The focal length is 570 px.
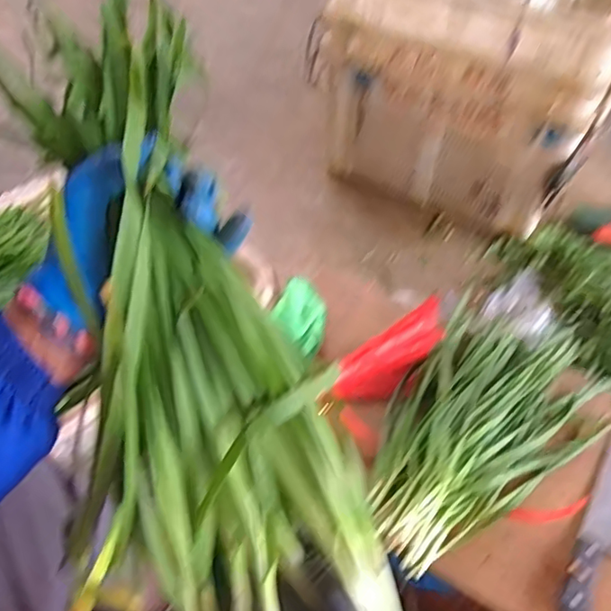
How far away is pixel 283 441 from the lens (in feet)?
1.097

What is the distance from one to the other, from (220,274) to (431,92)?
3.819 feet

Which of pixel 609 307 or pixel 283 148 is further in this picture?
pixel 283 148

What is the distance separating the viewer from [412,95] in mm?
1376

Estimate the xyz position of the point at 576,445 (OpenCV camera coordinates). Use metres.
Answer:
(0.340, 0.178, 0.729)

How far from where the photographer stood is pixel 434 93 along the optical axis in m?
1.348

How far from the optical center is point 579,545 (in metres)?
0.628

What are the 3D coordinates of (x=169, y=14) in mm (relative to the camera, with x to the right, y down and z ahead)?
(-89, -188, 381)

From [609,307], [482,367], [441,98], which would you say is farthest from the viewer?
[441,98]

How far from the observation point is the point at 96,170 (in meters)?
0.332

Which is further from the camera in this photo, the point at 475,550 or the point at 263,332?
the point at 475,550

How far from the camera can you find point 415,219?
155.1 cm

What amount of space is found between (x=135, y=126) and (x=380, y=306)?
24.83 inches

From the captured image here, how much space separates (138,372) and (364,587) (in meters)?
0.194

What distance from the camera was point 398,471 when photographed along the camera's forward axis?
654mm

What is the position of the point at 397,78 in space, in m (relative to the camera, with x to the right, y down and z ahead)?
(0.208, -0.517, 1.364)

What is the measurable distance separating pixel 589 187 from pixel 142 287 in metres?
1.759

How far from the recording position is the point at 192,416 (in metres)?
0.333

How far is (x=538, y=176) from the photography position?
52.49 inches

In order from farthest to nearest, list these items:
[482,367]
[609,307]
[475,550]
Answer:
1. [609,307]
2. [482,367]
3. [475,550]

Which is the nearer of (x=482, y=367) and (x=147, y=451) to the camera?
(x=147, y=451)

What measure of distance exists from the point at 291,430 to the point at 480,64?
114.9 centimetres

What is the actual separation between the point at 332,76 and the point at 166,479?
1305 mm
